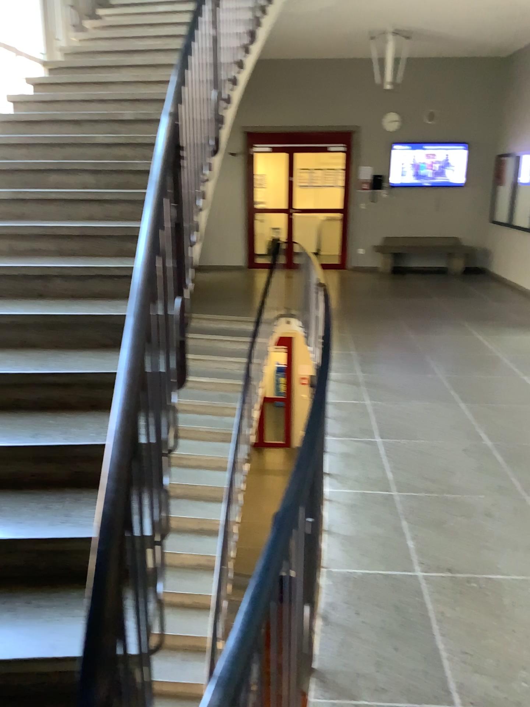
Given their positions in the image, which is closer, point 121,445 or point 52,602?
point 121,445

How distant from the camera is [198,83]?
2875 millimetres

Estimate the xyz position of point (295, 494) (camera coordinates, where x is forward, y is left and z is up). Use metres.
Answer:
(1.79, -0.10, -0.45)

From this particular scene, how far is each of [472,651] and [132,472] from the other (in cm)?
150

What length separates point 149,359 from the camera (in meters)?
1.54

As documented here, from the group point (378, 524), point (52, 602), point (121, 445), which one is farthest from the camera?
point (378, 524)

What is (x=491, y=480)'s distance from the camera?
3266 millimetres

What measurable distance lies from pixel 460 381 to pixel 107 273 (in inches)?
127

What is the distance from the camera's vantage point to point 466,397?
14.8ft

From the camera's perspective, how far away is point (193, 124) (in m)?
2.86

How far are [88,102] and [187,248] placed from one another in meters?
1.99

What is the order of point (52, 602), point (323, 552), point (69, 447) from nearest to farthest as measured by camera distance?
point (52, 602)
point (69, 447)
point (323, 552)

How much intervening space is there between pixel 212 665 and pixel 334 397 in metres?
3.36

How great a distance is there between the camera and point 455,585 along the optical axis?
2.42 m

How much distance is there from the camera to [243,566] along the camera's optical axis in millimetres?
1184

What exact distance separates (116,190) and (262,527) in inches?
106

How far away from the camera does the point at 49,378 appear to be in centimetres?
229

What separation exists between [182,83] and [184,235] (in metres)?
0.72

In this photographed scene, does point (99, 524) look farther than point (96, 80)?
No

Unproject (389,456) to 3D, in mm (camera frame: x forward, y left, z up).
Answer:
(3566, -762, -668)

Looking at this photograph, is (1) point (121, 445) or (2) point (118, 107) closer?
(1) point (121, 445)

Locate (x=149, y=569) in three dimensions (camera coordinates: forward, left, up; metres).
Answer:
(1.34, 0.26, -0.51)

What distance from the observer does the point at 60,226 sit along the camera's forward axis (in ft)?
10.1
